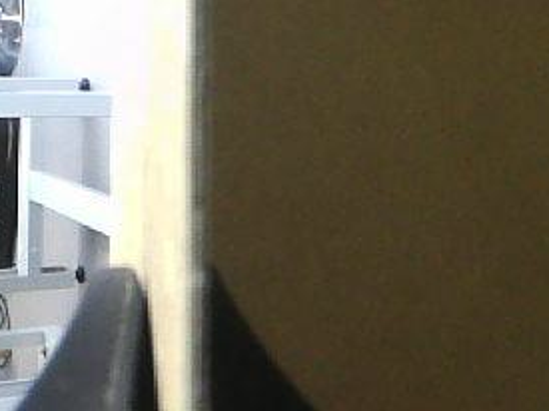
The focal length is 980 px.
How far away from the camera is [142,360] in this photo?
97 mm

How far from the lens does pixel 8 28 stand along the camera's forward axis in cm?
334.9

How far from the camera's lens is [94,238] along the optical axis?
272.1 cm

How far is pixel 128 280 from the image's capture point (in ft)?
0.364

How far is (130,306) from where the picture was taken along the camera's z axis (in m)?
0.104

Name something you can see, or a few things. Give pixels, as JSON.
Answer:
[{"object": "board", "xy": [496, 46]}]

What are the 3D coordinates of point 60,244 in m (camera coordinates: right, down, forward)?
(-0.634, 0.120, 2.930)

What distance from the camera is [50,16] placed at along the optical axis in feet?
9.975

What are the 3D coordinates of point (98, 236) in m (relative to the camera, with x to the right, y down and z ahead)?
(-0.478, 0.088, 2.694)

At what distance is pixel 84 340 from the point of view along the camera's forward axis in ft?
0.317

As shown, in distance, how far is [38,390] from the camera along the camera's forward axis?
0.088 metres
